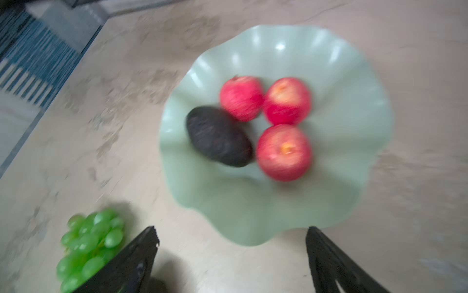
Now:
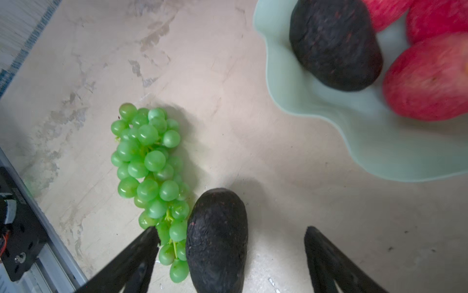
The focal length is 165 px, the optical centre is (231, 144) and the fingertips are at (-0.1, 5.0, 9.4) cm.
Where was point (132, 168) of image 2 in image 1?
[72, 279]
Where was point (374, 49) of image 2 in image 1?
[239, 141]
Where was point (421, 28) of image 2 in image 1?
[269, 118]
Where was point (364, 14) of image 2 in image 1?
[223, 124]
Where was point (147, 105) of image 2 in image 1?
[101, 206]
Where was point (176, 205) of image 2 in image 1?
out of view
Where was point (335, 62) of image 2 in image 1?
[216, 155]
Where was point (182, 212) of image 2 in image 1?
out of view
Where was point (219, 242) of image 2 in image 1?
out of view
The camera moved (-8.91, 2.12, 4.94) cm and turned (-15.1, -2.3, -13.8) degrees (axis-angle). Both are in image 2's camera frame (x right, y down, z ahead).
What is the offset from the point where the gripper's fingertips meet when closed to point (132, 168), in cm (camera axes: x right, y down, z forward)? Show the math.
Match in image 1: (72, 279)
Lens distortion: small
Corrected for the turn = (72, 279) rotated by (15.1, 2.3, 13.8) degrees = (85, 183)
Parallax in x = 85 - 132 = -47 px
Pixels from centre = 85 - 231 = -146 px
Depth = (focal length * move right - pixels from centre * move ahead) / parallax = (165 * (-8.91) - (-146) * 4.94) / (-47) = (-1470.15 - (-721.24)) / (-47) = -748.91 / (-47) = 15.9 cm
Right of the camera = (x - centre x) * depth / focal length = (132 - 231) * 15.9 / 165 = -9.5 cm
Down from the camera = (y - centre y) * depth / focal length = (168 - 144) * 15.9 / 165 = 2.3 cm
From the fingertips = (right, down, depth) - fingertips = (-9.5, 2.3, 15.9) - (-0.1, 5.0, 9.4) = (-9.4, -2.7, 6.5) cm
Between the fingers? no
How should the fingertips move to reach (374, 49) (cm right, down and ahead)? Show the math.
Match in image 1: (239, 141)
Lens distortion: small
Corrected for the turn = (239, 141) rotated by (15.1, 2.3, 13.8) degrees = (252, 100)
Parallax in x = 252 - 374 = -122 px
Pixels from centre = 252 - 231 = 21 px
Depth = (focal length * move right - pixels from centre * move ahead) / parallax = (165 * (-8.91) - 21 * 4.94) / (-122) = (-1470.15 - 103.74) / (-122) = -1573.89 / (-122) = 12.9 cm
Right of the camera: about 11.2 cm
Down from the camera: about -6.9 cm
From the fingertips = (right, down, depth) - fingertips = (11.2, -6.9, 12.9) - (-0.1, 5.0, 9.4) = (11.3, -11.9, 3.5) cm
Between the fingers? no
